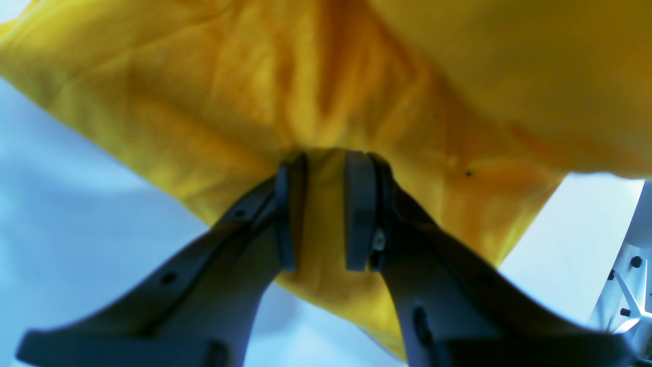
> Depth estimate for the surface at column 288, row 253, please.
9.5 centimeters.
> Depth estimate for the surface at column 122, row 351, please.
4.0 centimeters.
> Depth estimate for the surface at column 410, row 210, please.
8.6 centimeters.
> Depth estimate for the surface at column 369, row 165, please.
9.2 centimeters.
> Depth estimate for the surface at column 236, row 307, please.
7.2 centimeters.
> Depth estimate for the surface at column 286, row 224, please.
8.9 centimeters.
